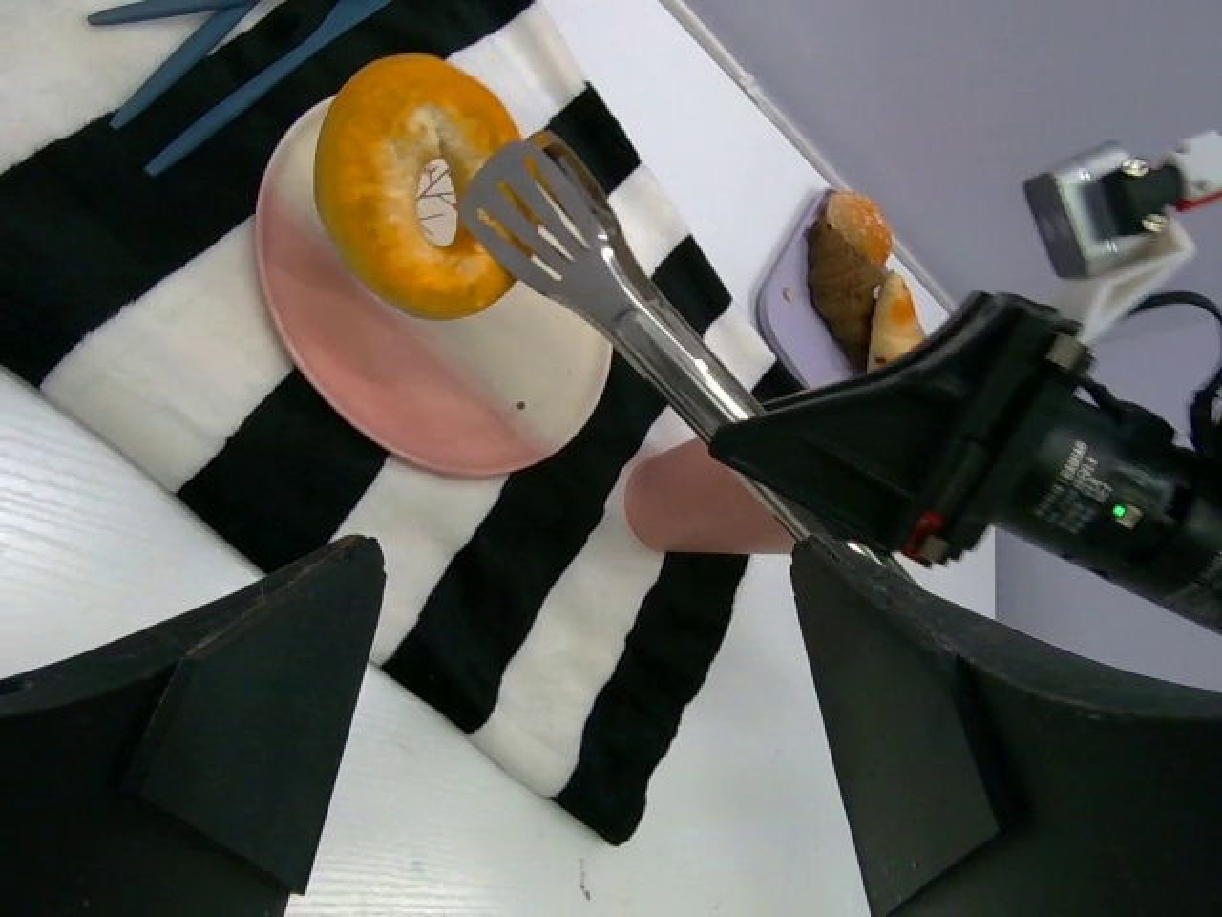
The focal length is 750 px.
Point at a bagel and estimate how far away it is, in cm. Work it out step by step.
Location: (411, 182)
Edges: (410, 313), (420, 53)
Size in pixels = √((420 − 410)² + (313 − 53)²) = 260 px
True size ≈ 9.6 cm
Depth = focal length × true size ÷ size in pixels = 750 × 9.6 ÷ 260 = 27.7 cm
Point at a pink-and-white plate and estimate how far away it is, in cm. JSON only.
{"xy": [421, 373], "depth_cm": 37.2}
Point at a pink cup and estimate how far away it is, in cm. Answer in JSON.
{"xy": [697, 516], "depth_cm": 41.7}
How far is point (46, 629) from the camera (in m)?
0.265
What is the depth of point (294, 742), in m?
0.109
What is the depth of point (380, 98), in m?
0.269
